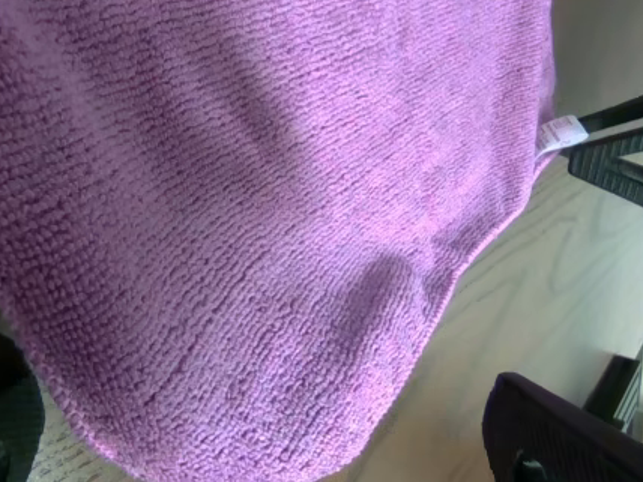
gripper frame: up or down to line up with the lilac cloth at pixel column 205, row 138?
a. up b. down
a. up
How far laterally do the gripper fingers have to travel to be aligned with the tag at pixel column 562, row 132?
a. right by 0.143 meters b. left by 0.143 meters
a. right by 0.143 meters
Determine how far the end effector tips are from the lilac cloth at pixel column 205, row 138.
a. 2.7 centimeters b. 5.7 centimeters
b. 5.7 centimeters
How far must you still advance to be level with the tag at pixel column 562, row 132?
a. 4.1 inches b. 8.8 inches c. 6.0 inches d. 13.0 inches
c. 6.0 inches
